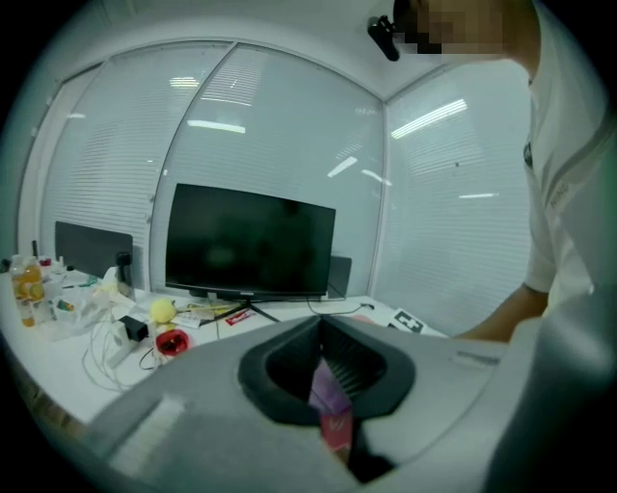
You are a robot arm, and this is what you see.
The estimated depth of pixel (221, 176) from the camera is 58.4 centimetres.
The photo places pixel (313, 202) at a depth of 78.2 centimetres.
Pixel (289, 294) is at a depth of 56.5 centimetres.
The camera's distance to pixel (307, 165) comes out to 74.2 centimetres.
The distance separating pixel (302, 208) and pixel (313, 202) is roughly 23.7 centimetres.
Of pixel (263, 310) and pixel (325, 301), the more remote from the camera is pixel (325, 301).
The camera is separated from pixel (302, 208) by 56.6 centimetres.
As the crow flies, pixel (263, 310) to pixel (289, 294) is 17.1 centimetres.
